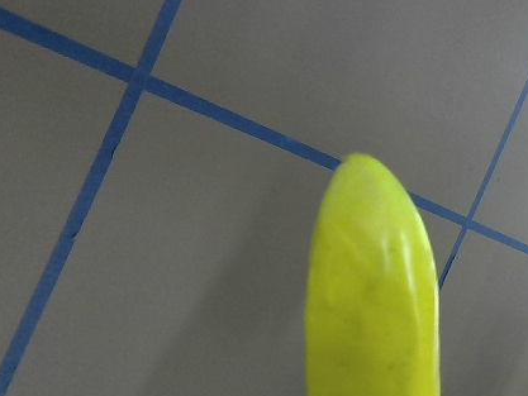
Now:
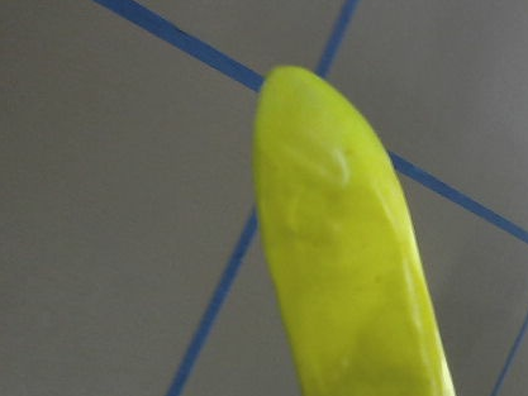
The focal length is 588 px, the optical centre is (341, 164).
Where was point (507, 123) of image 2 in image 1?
[396, 91]
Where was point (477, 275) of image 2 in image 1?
hidden
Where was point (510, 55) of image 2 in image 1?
[393, 19]
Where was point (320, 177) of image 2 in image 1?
moved
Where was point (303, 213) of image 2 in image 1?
moved
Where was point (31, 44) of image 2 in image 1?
out of view
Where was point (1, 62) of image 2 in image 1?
out of view
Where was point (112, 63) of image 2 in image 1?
out of view
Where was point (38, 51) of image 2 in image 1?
out of view
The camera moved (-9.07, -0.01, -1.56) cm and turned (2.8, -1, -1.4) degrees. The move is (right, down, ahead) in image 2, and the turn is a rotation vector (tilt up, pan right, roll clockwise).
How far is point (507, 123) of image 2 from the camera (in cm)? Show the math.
Match in image 1: (396, 91)
Lens distortion: small
With the camera's turn undone = (396, 91) rotated by (-2.8, 1, 1.4) degrees = (407, 121)
Shift in x = 407 - 507 = -100 px
Pixels from centre = 407 - 341 = 66 px
Depth = (focal length × move right - pixels from centre × move ahead) / shift = (588 × (-9.07) - 66 × (-1.56)) / (-100) = (-5333.16 - (-102.96)) / (-100) = -5230.2 / (-100) = 52.3 cm
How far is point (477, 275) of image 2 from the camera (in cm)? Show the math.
Match in image 1: hidden, so can't triangulate
Depth by eye ≈ 56.2 cm
